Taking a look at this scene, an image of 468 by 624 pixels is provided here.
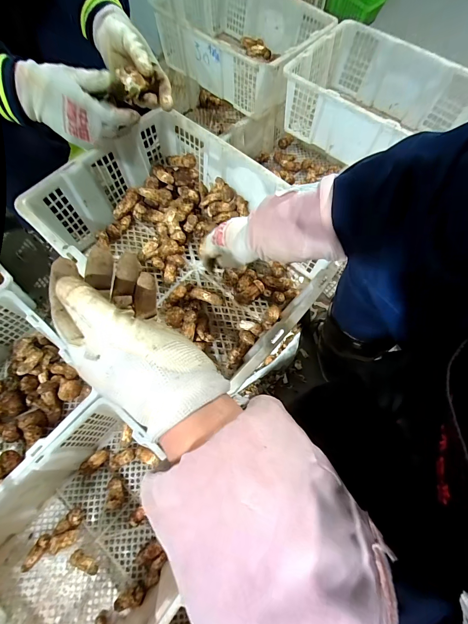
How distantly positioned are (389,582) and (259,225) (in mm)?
372

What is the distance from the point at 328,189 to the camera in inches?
14.02

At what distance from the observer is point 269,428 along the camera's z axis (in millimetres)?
178

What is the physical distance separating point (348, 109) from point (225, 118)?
2.074 ft

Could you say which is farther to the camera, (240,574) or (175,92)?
(175,92)

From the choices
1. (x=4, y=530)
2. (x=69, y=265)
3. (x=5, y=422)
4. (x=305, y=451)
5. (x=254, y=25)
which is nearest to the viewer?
(x=305, y=451)

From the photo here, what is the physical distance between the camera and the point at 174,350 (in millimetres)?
195

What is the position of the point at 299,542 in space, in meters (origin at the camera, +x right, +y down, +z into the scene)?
(0.034, 0.119, 0.148)

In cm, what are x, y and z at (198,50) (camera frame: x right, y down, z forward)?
(-10.8, -79.1, 86.7)

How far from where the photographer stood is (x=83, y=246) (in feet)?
2.053

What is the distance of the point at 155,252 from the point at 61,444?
0.427 m

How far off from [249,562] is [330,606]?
0.046 m

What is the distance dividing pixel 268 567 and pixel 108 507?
64.3 centimetres

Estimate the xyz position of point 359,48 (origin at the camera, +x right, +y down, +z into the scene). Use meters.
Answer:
(0.387, -0.811, 0.883)

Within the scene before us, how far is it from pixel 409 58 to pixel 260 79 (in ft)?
1.503

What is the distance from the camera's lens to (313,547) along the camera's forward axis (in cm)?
15.1

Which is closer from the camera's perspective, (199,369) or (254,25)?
(199,369)

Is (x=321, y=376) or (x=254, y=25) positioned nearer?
(x=321, y=376)

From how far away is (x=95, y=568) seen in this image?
597 millimetres

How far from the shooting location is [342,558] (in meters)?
0.157

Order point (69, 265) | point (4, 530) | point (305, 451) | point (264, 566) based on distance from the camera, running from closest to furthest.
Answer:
point (264, 566), point (305, 451), point (69, 265), point (4, 530)

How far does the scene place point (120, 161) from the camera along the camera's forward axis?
22.47 inches

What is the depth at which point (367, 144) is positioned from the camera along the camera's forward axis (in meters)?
0.765
